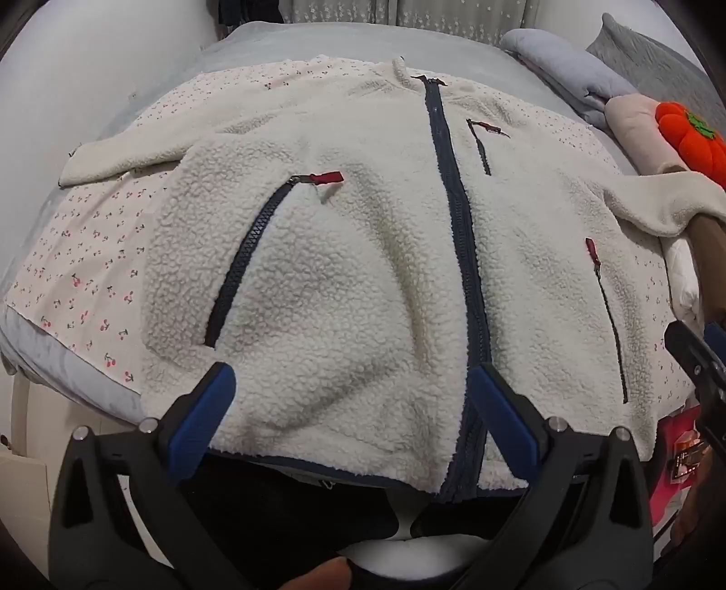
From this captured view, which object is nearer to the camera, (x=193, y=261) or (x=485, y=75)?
(x=193, y=261)

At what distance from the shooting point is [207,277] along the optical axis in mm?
150

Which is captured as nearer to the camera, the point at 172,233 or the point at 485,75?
the point at 172,233

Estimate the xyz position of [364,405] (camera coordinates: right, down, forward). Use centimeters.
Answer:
(0.6, 7.2, 16.2)

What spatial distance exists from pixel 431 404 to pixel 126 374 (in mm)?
248

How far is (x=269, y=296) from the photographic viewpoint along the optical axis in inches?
6.41

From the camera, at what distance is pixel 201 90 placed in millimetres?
431

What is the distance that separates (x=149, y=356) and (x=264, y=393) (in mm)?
87

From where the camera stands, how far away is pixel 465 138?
12.82 inches

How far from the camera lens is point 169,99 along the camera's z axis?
0.418 metres

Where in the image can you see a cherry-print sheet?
(86, 268)

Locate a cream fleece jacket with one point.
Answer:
(345, 272)

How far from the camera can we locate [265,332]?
0.163m

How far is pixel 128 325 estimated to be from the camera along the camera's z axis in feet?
0.640

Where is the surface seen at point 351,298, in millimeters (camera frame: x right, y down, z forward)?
(-2, 6, 182)

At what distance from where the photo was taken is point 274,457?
14.3 cm

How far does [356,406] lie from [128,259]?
27.7 cm

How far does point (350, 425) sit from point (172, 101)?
0.692 m
